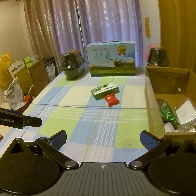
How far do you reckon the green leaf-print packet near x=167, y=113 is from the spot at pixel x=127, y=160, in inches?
6.7in
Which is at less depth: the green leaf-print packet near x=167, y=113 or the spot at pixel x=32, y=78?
the green leaf-print packet near x=167, y=113
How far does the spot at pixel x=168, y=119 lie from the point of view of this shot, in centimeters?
25.4cm
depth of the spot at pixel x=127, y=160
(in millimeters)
250mm
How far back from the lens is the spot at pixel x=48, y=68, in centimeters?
150.4cm
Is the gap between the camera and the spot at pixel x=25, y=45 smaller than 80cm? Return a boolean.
false
